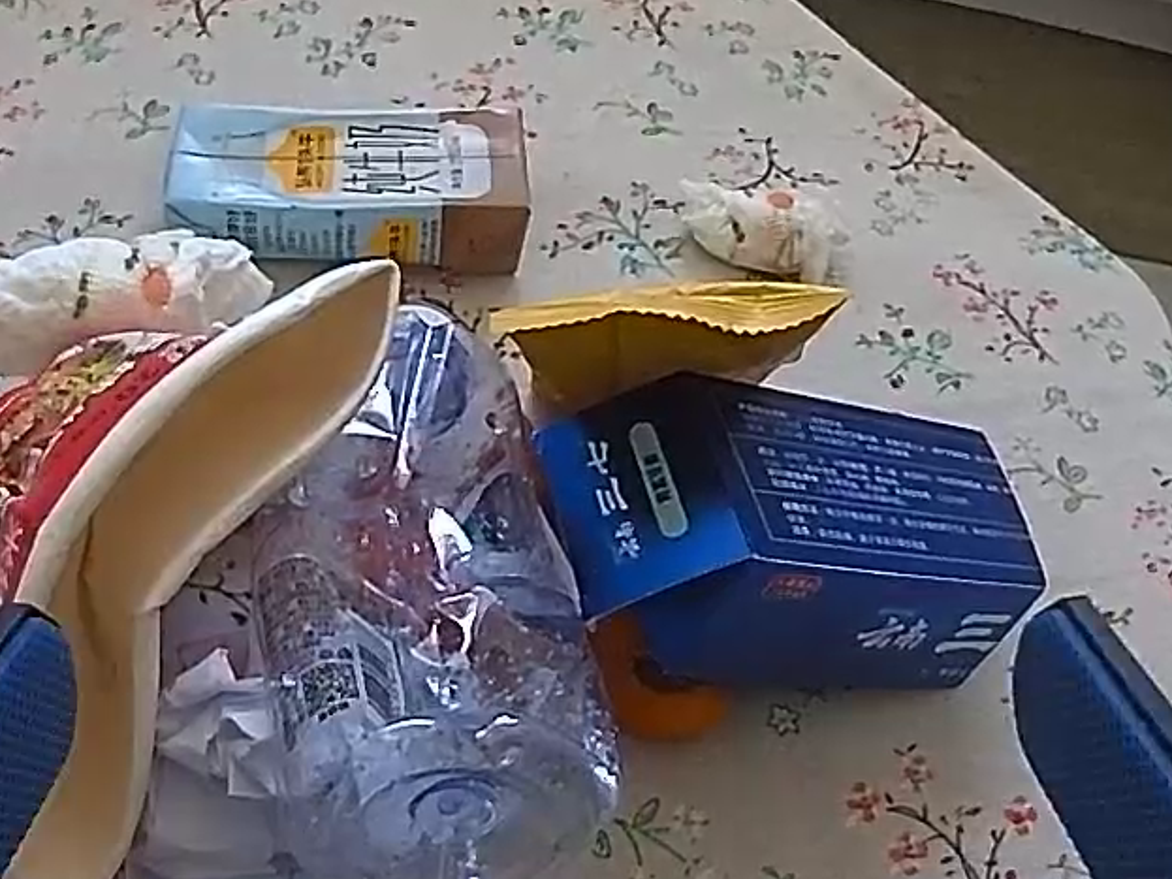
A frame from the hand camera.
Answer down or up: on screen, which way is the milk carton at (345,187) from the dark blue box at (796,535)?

up

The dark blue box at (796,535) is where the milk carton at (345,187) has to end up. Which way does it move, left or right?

right

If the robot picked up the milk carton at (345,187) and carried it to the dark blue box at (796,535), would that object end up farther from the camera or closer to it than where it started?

closer

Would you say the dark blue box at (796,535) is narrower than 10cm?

Yes

